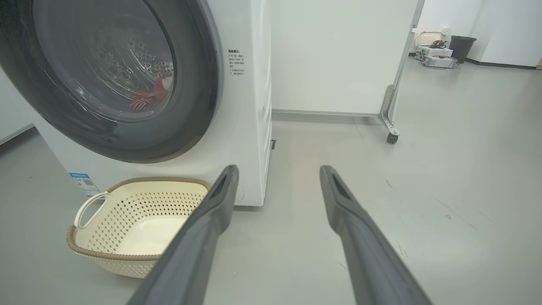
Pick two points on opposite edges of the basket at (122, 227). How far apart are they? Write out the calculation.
True size ≈ 22.3 cm
Edges: (97, 263), (160, 177)
Size in pixels = √((160 − 97)² + (263 − 177)²) = 107 px
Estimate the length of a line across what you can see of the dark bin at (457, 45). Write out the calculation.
True size ≈ 22.4 cm
Edges: (450, 41), (468, 51)
Size in pixels = √((468 − 450)² + (51 − 41)²) = 21 px
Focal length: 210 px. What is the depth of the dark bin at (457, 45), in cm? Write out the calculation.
Distance from the camera = focal length × true size / size in pixels = 210 × 22.4 / 21 = 224.0 cm
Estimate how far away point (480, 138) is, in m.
0.977
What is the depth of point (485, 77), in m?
1.821
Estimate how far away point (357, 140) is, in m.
0.960
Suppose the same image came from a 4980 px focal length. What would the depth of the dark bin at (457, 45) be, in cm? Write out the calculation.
Distance from the camera = focal length × true size / size in pixels = 4980 × 22.4 / 21 = 5312.0 cm
